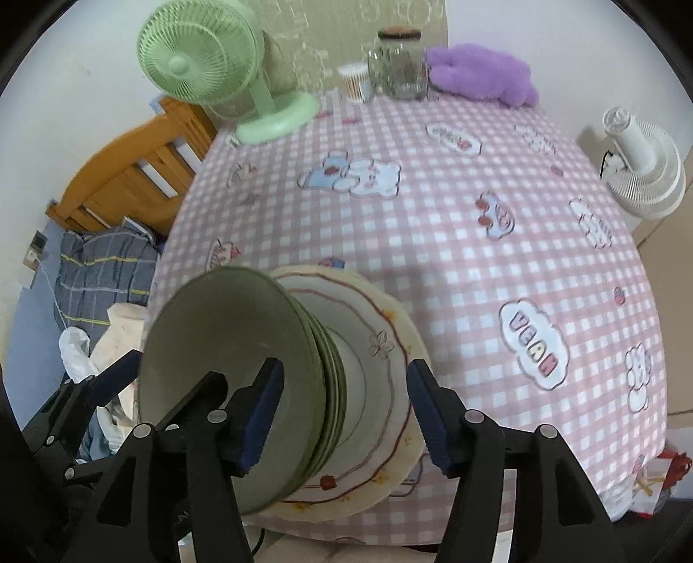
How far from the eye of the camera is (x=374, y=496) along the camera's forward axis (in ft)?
0.485

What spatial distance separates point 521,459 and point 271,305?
121 mm

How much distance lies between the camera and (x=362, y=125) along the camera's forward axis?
1.192ft

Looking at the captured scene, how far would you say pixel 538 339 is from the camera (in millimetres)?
202

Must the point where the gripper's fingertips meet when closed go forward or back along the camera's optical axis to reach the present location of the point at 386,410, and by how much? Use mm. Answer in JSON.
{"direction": "forward", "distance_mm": 37}

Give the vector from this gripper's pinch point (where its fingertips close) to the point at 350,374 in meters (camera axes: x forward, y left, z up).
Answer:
(0.071, -0.004, -0.023)

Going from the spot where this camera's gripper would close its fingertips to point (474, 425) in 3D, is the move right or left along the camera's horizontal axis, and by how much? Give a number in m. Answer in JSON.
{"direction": "right", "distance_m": 0.040}

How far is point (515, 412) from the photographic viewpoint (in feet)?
0.602

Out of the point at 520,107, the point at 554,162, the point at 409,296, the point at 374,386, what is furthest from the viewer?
the point at 520,107

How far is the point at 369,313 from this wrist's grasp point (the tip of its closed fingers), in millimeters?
68

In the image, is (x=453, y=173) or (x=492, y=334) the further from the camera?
(x=453, y=173)

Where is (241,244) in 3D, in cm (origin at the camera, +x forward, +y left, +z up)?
(31.1, 12.8, 6.5)

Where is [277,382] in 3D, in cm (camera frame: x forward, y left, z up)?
(10.2, 2.7, -3.5)

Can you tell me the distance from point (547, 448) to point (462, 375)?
0.160 meters

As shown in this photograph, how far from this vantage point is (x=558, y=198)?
0.251 metres

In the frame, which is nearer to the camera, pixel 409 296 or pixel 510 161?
pixel 409 296

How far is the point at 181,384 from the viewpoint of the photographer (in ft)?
0.456

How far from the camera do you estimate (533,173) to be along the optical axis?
0.272 m

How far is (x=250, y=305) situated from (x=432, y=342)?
15.9 cm

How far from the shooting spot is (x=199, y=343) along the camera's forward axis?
0.482ft

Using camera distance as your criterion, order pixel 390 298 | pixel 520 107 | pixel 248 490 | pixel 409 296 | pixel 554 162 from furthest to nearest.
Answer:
pixel 520 107 → pixel 554 162 → pixel 409 296 → pixel 390 298 → pixel 248 490

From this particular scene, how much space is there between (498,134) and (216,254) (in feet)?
1.490

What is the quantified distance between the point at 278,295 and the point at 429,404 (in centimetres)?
7.6

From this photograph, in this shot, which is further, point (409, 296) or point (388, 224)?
point (388, 224)

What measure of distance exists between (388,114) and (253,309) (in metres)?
0.409

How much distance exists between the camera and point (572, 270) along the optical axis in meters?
0.215

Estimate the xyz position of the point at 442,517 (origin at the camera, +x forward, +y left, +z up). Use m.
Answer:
(0.160, -0.085, -0.190)
